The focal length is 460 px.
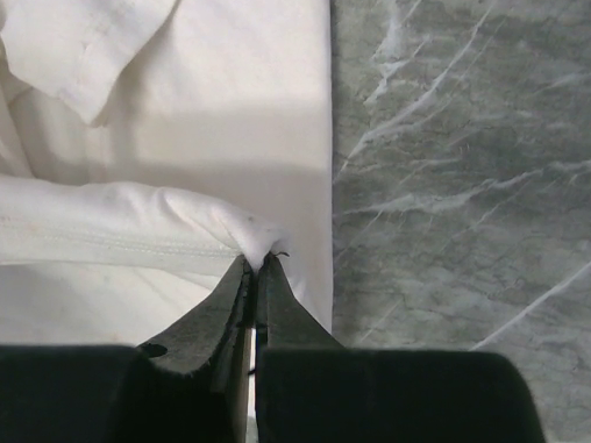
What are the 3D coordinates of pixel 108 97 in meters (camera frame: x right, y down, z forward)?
(-0.079, -0.053, 0.189)

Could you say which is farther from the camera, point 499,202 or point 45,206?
point 499,202

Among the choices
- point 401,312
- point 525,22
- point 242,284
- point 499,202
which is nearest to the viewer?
point 242,284

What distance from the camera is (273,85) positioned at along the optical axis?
19.3 centimetres

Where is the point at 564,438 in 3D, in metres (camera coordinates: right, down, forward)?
(0.135, 0.109, 0.237)

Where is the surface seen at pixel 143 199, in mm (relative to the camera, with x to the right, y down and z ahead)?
(-57, -8, 169)

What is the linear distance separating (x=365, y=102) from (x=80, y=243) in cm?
12.8

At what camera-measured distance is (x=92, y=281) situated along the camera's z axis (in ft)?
0.83

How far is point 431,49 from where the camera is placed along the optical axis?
0.17 metres

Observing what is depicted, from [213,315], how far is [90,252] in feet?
0.35

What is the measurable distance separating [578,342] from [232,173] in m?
0.18

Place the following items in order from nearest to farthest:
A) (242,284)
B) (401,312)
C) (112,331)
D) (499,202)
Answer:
(242,284) < (499,202) < (401,312) < (112,331)

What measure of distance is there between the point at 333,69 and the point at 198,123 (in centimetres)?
6.6

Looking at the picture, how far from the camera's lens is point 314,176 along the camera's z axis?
0.670ft

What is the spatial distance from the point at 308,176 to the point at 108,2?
11.0 cm

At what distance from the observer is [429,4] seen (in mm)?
169

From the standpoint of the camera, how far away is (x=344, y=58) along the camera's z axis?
0.18 m

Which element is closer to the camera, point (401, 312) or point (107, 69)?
point (107, 69)

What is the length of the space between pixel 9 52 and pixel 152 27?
7.2 centimetres

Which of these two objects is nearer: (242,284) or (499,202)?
(242,284)

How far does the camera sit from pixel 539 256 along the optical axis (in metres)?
0.20

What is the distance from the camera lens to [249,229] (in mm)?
151

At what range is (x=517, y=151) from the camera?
0.605 feet
